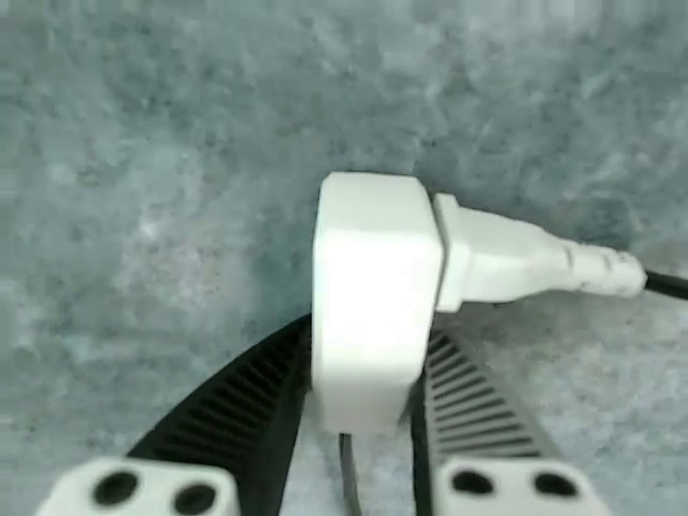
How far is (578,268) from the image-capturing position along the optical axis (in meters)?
0.10

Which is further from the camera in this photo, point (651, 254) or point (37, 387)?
point (37, 387)

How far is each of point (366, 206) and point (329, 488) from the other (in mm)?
113

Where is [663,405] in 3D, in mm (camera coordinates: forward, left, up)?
(149, -99, -44)

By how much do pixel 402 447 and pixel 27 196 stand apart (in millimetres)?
126

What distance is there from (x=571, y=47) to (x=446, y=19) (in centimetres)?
2.7

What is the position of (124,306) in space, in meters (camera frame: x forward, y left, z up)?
(0.131, 0.058, -0.012)

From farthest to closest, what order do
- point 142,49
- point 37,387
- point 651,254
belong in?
point 37,387
point 651,254
point 142,49

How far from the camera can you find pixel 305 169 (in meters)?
0.11

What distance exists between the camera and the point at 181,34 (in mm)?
97

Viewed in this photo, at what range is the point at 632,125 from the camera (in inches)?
4.25

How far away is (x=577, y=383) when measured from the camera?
0.14 metres

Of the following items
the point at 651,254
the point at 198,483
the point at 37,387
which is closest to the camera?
the point at 198,483

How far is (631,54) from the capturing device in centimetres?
10.0

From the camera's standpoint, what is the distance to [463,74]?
0.10m

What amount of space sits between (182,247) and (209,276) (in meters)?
0.01

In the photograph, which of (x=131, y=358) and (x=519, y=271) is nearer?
(x=519, y=271)

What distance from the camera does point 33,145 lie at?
0.353 ft

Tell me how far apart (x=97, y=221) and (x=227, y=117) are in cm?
4.2

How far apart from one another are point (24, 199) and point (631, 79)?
0.453ft

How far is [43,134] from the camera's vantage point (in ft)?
0.35

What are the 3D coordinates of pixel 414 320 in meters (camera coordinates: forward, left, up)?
(0.097, -0.015, -0.012)

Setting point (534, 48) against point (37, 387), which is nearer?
point (534, 48)
